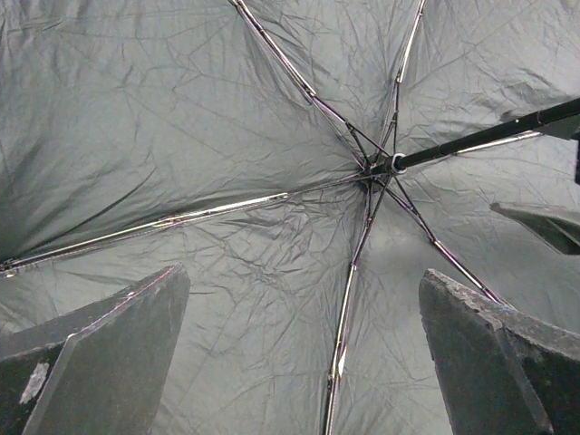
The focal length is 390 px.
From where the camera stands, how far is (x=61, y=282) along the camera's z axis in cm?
32.3

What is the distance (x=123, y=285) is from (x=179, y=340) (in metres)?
0.07

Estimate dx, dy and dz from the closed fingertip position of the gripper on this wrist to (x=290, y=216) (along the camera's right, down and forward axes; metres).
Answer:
(-0.003, -0.021, 0.273)

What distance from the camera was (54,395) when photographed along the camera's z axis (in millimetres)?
73

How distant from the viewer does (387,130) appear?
0.46 metres

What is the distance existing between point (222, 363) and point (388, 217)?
251mm

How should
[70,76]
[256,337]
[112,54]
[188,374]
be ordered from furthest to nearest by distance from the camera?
[256,337]
[188,374]
[112,54]
[70,76]

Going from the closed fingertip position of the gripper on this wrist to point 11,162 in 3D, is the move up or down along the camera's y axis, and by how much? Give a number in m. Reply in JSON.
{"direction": "up", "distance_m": 0.058}

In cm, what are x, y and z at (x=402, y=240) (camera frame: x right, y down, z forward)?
(14.0, 2.9, 47.9)

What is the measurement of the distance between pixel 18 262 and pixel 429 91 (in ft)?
1.46

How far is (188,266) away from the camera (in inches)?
14.47

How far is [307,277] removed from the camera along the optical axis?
419 millimetres

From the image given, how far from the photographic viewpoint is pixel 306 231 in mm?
427

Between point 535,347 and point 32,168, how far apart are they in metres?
0.34

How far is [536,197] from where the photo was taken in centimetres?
49.5

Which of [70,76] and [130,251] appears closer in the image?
[70,76]

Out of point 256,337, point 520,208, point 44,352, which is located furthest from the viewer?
point 256,337

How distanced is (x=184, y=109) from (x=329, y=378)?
307 millimetres

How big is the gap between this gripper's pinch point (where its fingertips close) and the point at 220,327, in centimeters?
24.7

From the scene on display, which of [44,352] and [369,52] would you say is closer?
[44,352]

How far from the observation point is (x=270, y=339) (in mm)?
390

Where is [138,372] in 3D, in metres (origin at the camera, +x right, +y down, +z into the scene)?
(-0.041, 0.042, 0.107)

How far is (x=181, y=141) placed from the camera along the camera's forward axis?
0.37 m

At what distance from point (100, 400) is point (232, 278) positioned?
0.30 meters

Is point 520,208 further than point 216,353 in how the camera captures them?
No

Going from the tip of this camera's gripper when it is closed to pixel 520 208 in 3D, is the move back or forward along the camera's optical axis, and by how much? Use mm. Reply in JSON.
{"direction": "forward", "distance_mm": 127}

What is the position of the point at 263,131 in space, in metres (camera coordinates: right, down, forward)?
(-0.027, -0.089, 0.409)
